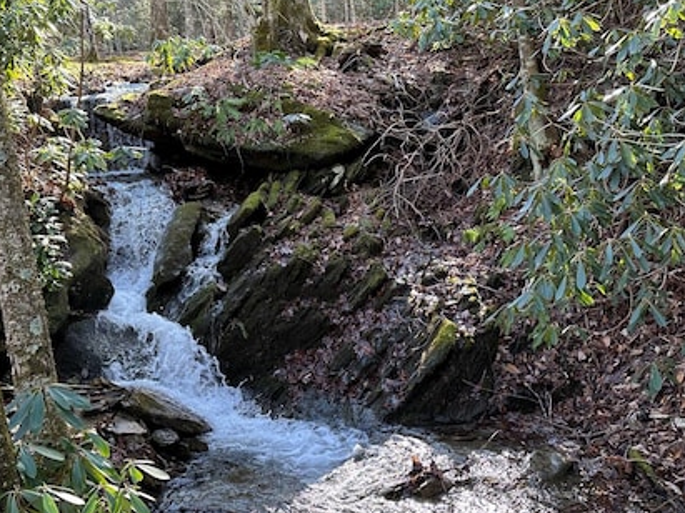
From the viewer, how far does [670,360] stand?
6.30 m

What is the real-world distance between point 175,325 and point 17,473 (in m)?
6.04

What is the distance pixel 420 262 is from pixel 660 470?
12.3 feet

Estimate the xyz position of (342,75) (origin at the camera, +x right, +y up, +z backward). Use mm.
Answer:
(-9, 2979, -11537)

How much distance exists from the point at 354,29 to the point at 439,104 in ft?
12.2

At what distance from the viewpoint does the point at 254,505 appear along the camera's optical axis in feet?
19.5

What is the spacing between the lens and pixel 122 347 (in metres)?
8.86

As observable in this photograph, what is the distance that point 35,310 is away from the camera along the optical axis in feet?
13.0

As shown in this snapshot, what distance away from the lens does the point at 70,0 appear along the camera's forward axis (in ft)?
22.5

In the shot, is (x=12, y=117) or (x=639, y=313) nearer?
(x=639, y=313)

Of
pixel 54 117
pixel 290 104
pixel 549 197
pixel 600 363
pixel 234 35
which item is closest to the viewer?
pixel 549 197

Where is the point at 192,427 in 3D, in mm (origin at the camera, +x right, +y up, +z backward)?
(-1594, -1811, -7287)

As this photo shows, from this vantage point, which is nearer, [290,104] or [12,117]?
[12,117]

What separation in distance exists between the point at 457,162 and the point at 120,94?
7161mm

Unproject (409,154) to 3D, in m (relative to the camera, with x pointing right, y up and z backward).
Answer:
(0.94, 1.46, -9.98)

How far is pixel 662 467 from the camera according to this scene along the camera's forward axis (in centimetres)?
562

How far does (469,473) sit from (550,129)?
12.9 ft

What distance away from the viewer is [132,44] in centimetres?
2928

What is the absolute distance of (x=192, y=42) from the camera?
6.58 meters

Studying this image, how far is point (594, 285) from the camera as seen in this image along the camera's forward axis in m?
6.16

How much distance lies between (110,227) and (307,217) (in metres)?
3.19

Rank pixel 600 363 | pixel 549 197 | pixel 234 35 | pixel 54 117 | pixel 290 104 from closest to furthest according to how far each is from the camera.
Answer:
pixel 549 197 < pixel 600 363 < pixel 54 117 < pixel 290 104 < pixel 234 35

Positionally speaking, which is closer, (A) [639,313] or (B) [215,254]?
(A) [639,313]
